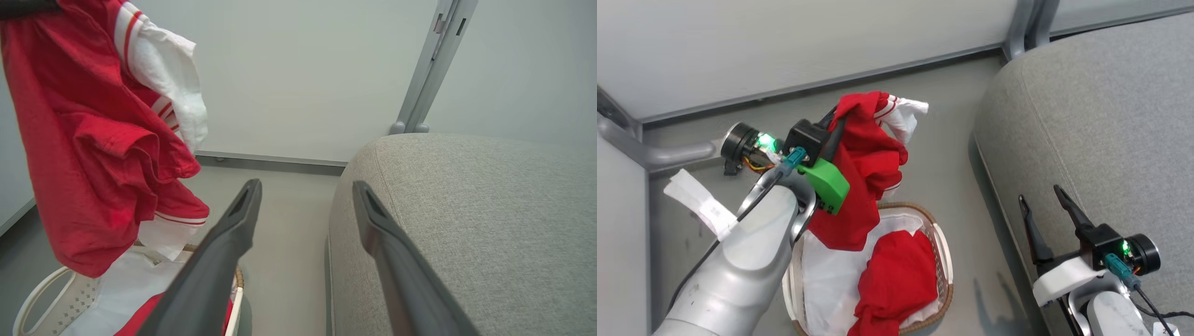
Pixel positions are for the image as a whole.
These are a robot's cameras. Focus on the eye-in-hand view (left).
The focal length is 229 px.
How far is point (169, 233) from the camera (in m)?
0.283
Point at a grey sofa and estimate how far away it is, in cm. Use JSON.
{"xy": [466, 224], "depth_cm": 23.2}
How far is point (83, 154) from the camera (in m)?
0.189
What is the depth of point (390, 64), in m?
0.563
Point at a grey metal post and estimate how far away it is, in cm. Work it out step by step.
Location: (432, 65)
Edge pixels: (418, 61), (447, 73)
Span in pixels = √((447 - 418)² + (73 - 61)²) = 31 px
Physical span ≈ 8.2 cm
Distance = focal length · physical span / span in pixels = 229 · 8.2 / 31 = 60.6 cm
